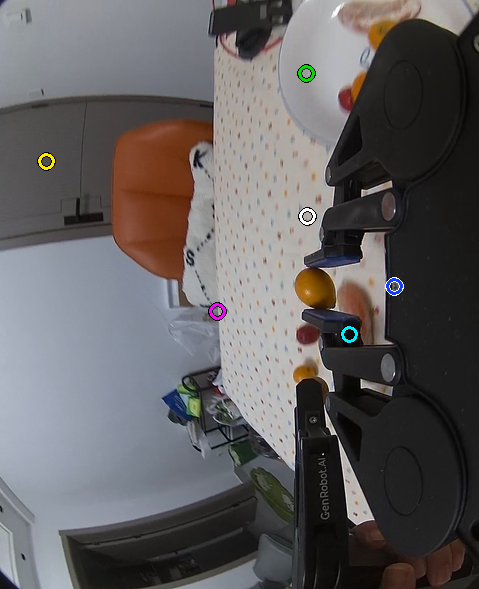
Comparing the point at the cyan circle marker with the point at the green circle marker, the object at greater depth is the point at the green circle marker.
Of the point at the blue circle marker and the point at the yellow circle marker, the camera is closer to the point at the blue circle marker.
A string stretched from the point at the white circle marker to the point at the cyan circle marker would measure 21 cm.
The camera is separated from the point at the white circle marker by 29 cm.
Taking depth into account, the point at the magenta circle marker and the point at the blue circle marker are 163 cm apart.
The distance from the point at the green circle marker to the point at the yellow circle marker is 159 cm.
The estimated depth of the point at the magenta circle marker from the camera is 166 cm.
